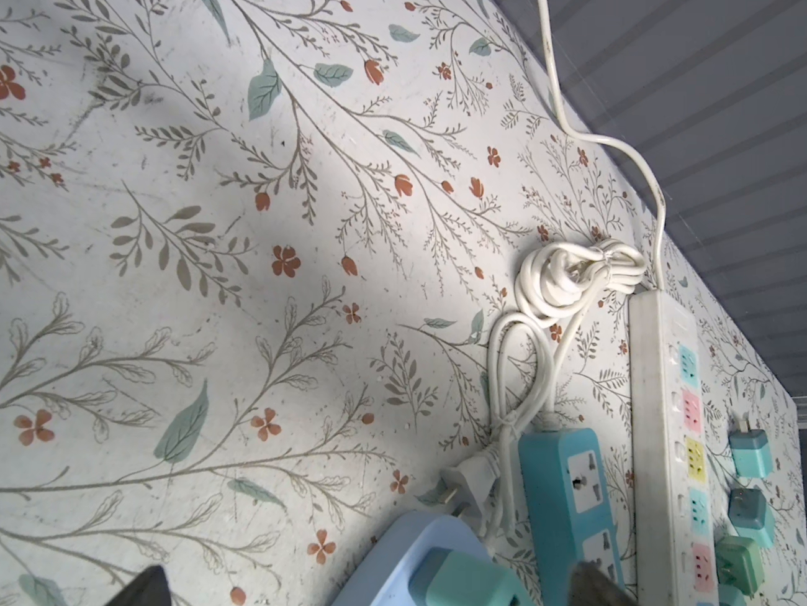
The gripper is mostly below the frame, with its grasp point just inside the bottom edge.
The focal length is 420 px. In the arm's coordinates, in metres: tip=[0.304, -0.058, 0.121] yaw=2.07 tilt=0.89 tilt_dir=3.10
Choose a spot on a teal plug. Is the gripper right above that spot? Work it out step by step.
Teal plug: pixel (473, 599)
Where the gripper would land: (228, 532)
Offset right in the image: about 0.081 m
Offset up in the image: about -0.023 m
Image right, in the arm's axes = (cos(yaw), sin(yaw)) = (cos(2.07), sin(2.07)) = (-0.479, 0.878)
Image up, in the arm's axes = (-sin(yaw), cos(yaw)) = (-0.878, -0.479)
Move = offset right * image right + offset up * image up = 0.081 * (-0.479, 0.878) + (-0.023) * (-0.878, -0.479) = (-0.019, 0.082) m
New position = tip + move = (0.304, -0.058) + (-0.019, 0.082) = (0.285, 0.024) m
Distance to move = sqrt((-0.019)^2 + 0.082^2) = 0.084 m
Lined up (within 0.02 m)? 0.084 >= 0.02, so no
